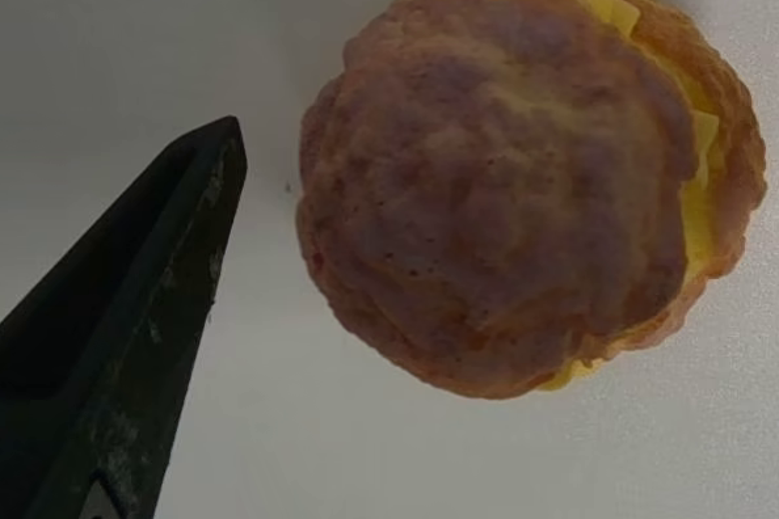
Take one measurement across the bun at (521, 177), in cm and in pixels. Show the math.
Real size ≈ 7.3 cm
Edge pixels: (351, 333), (692, 21)
Size in the image = √((692 - 351)² + (333 - 21)²) = 462 px
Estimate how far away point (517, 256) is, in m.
0.12
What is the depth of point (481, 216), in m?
0.11
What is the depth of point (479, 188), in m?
0.11
